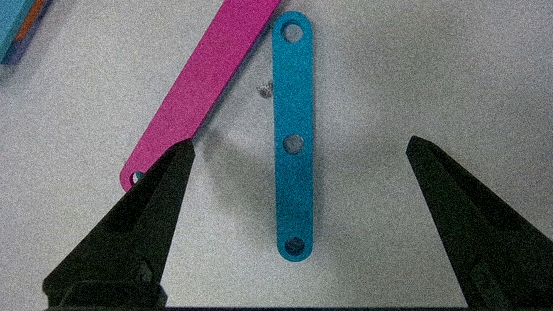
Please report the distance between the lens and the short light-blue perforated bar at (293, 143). Roughly 134 mm.
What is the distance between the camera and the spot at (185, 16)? Roughly 132 mm.
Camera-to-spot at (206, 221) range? Roughly 148 mm.
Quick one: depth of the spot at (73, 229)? Roughly 154 mm.
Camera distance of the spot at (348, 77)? Roughly 132 mm.
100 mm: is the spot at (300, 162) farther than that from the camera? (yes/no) Yes.
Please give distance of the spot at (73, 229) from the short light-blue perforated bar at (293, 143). Roughly 130 mm.
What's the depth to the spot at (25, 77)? Roughly 141 mm.
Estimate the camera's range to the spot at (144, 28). Roughly 134 mm.
